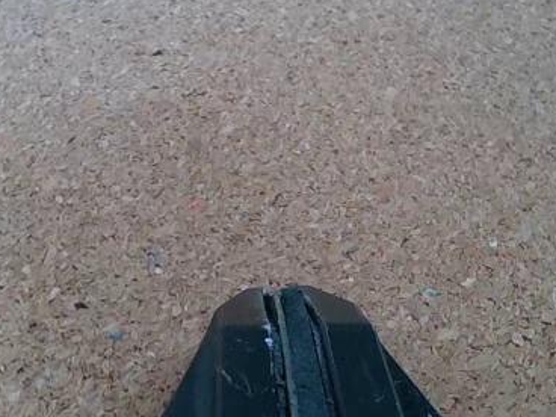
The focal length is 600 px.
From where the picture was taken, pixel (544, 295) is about 5 inches away.
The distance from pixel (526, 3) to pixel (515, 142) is 3 inches.
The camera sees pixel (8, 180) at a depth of 5 inches.
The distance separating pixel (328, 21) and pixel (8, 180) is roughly 4 inches.
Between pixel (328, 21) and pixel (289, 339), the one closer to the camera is pixel (289, 339).
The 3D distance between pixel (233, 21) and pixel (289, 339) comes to 5 inches.
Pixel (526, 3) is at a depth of 8 inches.
